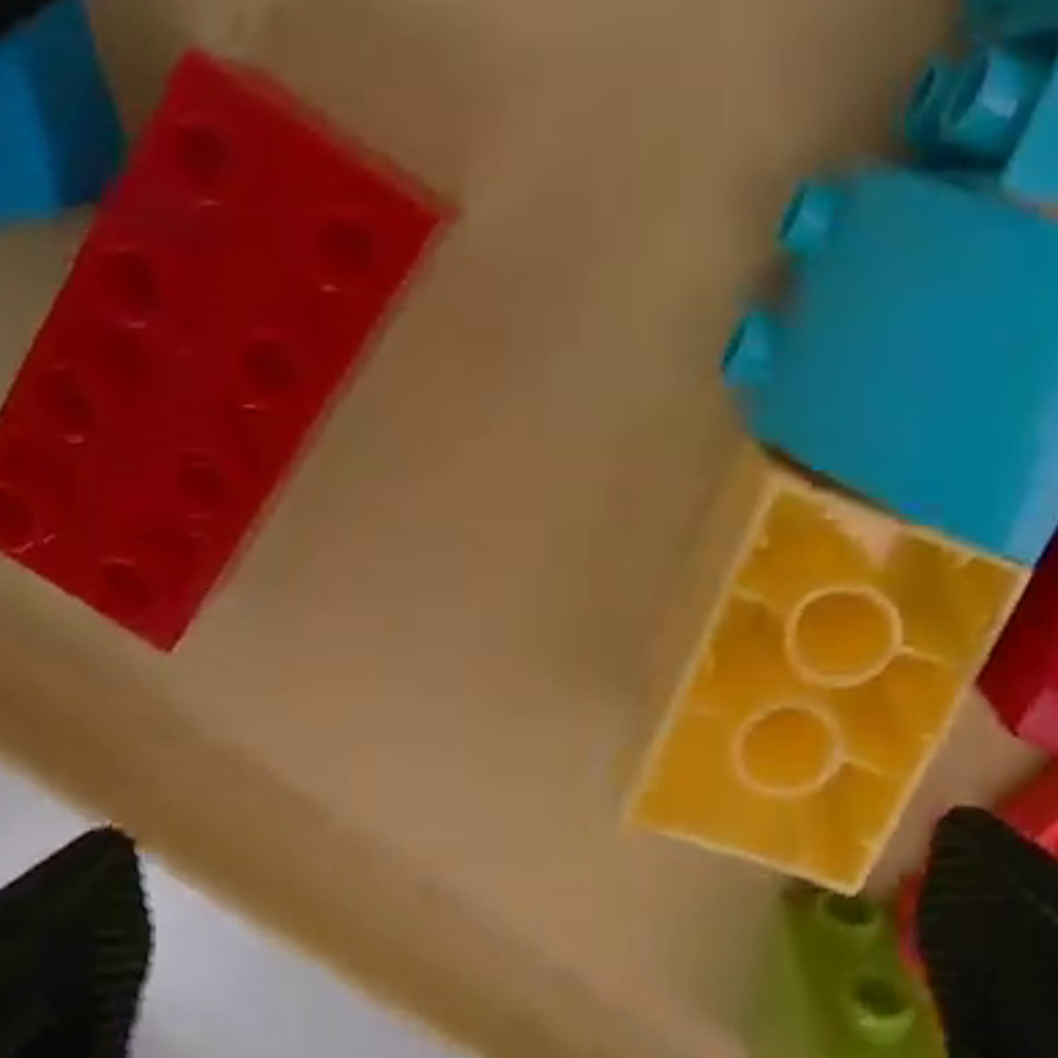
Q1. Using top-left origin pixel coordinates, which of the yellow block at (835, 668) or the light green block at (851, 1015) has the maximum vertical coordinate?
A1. The light green block

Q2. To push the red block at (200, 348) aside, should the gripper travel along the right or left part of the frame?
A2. Left

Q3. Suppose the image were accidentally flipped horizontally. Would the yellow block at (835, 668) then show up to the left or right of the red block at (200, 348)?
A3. Left

